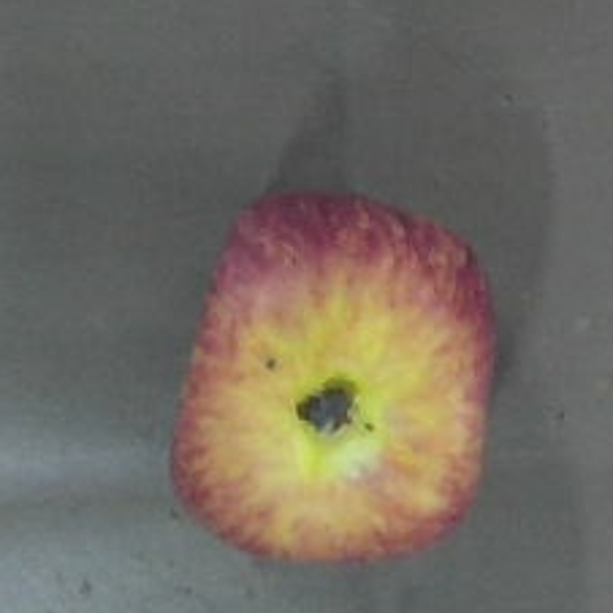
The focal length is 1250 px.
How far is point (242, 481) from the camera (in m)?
0.21
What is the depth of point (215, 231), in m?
0.27
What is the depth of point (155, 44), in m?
0.27
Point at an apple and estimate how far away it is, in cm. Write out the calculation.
Location: (334, 402)
Endpoints: (316, 559), (355, 195)
Span in the image = √((355 - 316)² + (559 - 195)²) = 366 px
Actual span ≈ 6.2 cm
Distance = focal length × actual span / span in the image = 1250 × 6.2 / 366 = 21.2 cm
